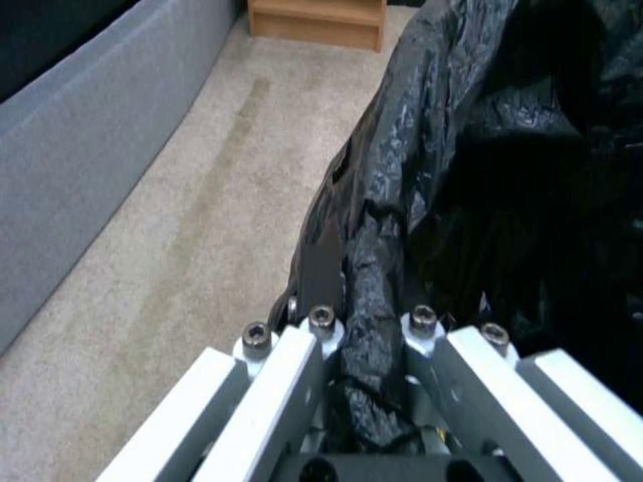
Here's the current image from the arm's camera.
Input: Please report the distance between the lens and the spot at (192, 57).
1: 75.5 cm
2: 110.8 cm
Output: 1
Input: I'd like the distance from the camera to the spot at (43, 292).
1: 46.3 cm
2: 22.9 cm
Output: 1
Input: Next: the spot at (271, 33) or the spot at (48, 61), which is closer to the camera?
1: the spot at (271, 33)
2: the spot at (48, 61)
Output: 2
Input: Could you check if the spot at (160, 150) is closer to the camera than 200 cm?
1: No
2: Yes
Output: 2
